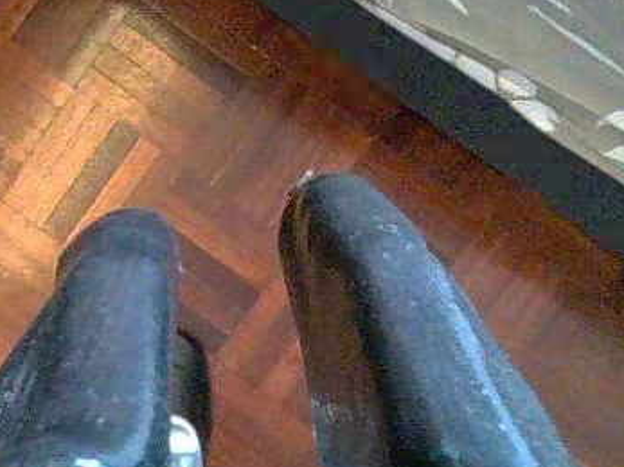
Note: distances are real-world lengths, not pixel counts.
The spot at (484,347) and the spot at (396,155) sit about 63 cm from each other.
Measured from the camera, the spot at (439,383) is 6 cm away.
Looking at the spot at (419,315) and the spot at (549,58), the one further back is the spot at (549,58).
As the crow flies, the spot at (549,58) to the spot at (439,383) is 41 cm.
Looking through the camera, the spot at (207,184) is about 67 cm away.
Of the pair the spot at (484,347) and the spot at (389,117), the one farther out is the spot at (389,117).
